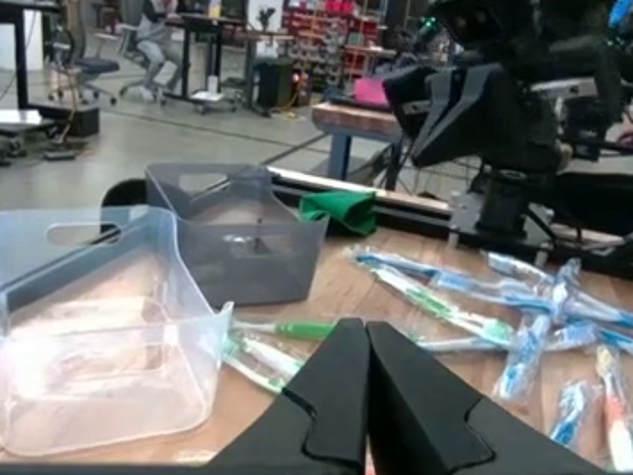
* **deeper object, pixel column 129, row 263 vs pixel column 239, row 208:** pixel column 239, row 208
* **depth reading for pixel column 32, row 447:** 31.6 cm
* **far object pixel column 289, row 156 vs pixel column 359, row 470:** pixel column 289, row 156
